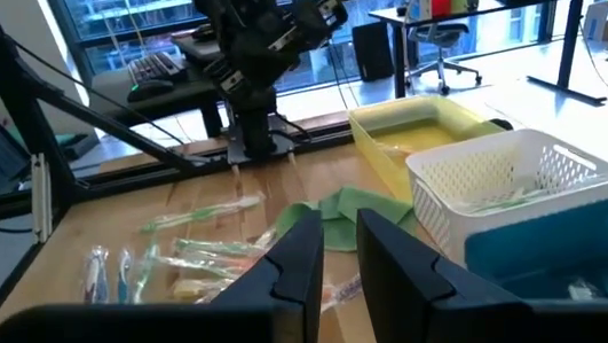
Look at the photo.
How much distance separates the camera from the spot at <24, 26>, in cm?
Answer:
291.8 centimeters
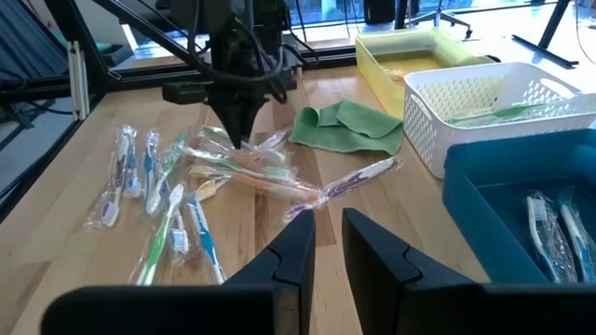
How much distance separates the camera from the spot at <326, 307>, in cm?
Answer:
27.0 centimeters
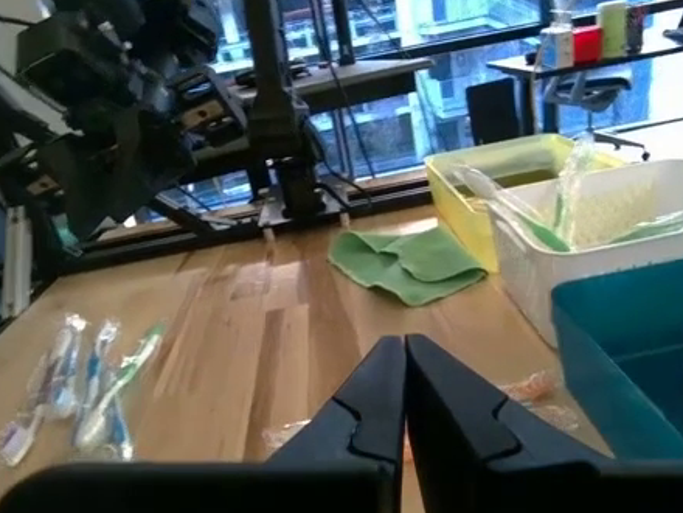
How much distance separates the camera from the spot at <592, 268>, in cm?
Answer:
32.3 centimeters
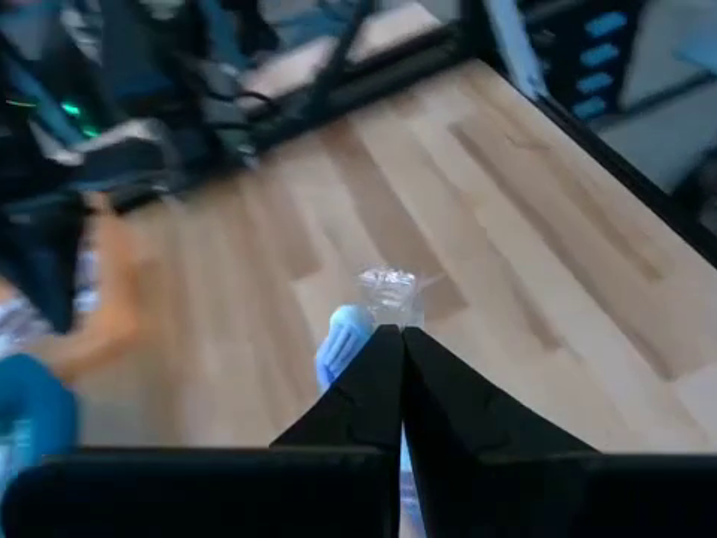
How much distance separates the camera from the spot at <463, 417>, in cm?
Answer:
6.6 centimeters
